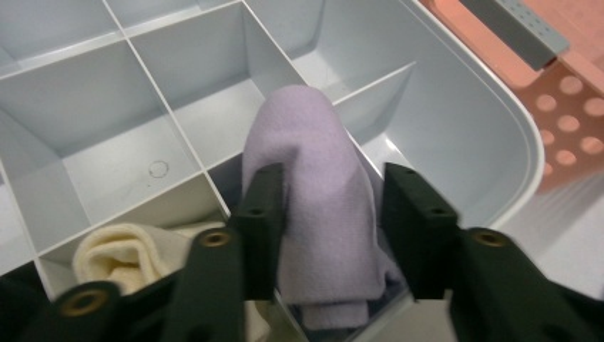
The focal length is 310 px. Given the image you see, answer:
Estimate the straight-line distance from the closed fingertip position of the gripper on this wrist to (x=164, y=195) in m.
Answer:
0.06

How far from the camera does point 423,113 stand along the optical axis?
173 millimetres

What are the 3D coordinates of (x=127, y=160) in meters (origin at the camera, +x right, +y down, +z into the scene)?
(-0.101, -0.006, 0.177)

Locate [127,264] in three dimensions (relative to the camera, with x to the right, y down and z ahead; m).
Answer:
(-0.052, 0.027, 0.090)

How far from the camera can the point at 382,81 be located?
155 millimetres

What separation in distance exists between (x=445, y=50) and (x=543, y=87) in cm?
6.3

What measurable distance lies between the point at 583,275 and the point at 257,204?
0.718 feet

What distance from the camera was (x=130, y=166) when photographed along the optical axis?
0.576 ft

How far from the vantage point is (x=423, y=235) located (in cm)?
6.9

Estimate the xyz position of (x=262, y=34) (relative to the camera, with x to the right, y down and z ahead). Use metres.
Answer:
(-0.021, -0.071, 0.160)

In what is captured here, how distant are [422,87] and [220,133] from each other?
0.12 meters

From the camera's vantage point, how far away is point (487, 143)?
0.472 feet

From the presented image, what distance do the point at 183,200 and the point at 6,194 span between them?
0.11m

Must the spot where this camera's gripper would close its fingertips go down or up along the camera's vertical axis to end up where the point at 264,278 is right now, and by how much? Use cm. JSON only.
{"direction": "down", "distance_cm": 1.8}

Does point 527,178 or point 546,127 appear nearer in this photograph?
point 527,178

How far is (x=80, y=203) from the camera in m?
0.16

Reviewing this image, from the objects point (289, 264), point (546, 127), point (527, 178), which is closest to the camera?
point (289, 264)

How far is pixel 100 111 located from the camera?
16.6cm

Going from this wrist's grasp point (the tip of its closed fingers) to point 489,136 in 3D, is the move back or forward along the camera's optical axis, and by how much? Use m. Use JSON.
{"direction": "forward", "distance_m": 0.029}

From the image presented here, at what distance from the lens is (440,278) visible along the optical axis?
0.07 m

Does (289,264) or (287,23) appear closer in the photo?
(289,264)

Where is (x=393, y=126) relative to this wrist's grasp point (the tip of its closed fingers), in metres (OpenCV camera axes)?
(0.048, -0.036, 0.083)

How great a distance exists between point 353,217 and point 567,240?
18.7 centimetres

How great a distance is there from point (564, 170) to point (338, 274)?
17.3 centimetres

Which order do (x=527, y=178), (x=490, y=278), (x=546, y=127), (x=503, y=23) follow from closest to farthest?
(x=490, y=278)
(x=527, y=178)
(x=503, y=23)
(x=546, y=127)

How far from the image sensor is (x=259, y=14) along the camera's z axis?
0.18m

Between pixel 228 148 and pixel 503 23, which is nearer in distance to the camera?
pixel 503 23
